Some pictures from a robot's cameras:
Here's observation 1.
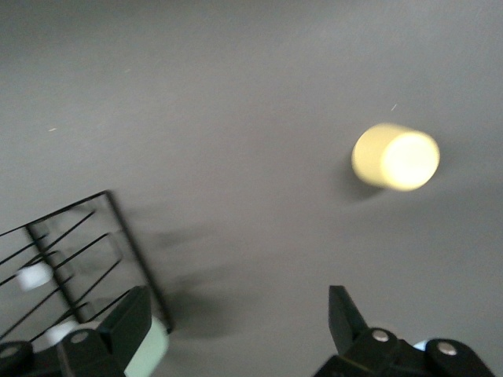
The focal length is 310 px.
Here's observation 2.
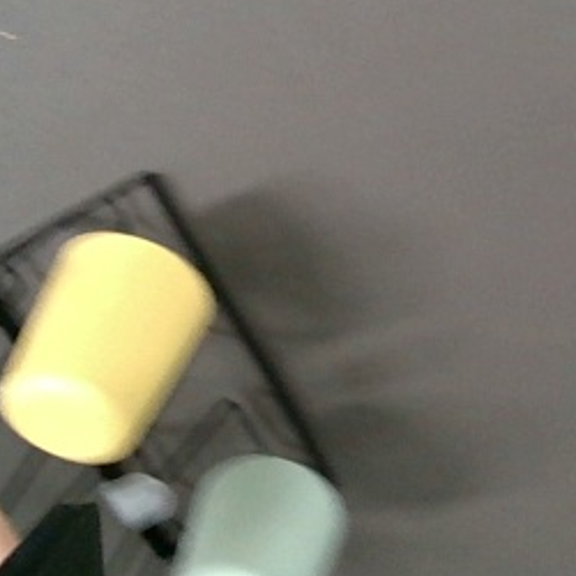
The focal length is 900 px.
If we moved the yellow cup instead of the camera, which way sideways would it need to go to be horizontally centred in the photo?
right
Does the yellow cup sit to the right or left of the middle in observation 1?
right
